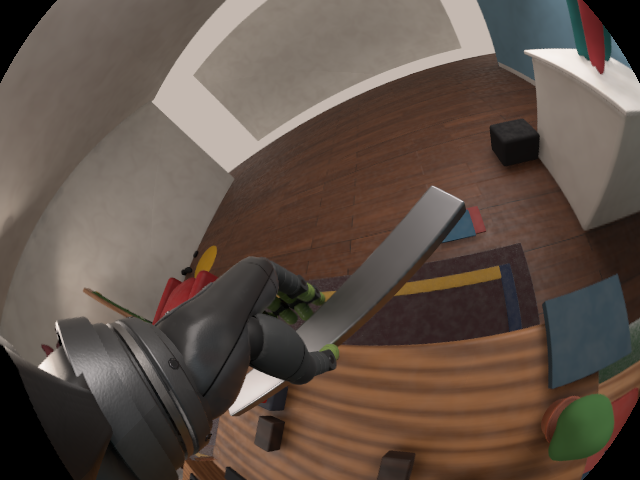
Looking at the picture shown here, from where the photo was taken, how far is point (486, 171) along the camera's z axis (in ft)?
4.208

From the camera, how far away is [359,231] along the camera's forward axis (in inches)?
68.77

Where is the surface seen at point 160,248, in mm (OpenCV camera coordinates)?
(-3054, 163, 3321)

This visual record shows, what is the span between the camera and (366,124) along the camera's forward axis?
2.757 meters

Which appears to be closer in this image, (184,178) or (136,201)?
(136,201)

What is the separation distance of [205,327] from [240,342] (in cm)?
1.5

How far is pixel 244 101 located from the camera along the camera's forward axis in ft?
16.858

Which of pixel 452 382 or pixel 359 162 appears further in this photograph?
pixel 359 162

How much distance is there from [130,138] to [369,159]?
4667 mm

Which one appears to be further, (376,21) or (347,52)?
(347,52)

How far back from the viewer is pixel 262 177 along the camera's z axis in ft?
12.708

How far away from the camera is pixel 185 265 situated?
3.718m

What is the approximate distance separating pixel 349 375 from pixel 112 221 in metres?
4.353

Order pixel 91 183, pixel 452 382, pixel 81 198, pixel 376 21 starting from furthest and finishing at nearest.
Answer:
pixel 376 21, pixel 91 183, pixel 81 198, pixel 452 382

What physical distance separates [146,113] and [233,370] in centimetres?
573.8

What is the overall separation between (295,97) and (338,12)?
8.739 feet

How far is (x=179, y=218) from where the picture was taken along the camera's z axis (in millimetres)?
3771

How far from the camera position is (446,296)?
105.6 centimetres

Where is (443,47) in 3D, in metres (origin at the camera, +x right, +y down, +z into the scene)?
(2.910, -4.536, 2.981)

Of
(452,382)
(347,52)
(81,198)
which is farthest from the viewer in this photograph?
(347,52)

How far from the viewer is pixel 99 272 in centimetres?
220.0

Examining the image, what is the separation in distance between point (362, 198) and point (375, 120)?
157.5cm

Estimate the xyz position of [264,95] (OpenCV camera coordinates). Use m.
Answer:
(-1.564, -4.071, 4.961)
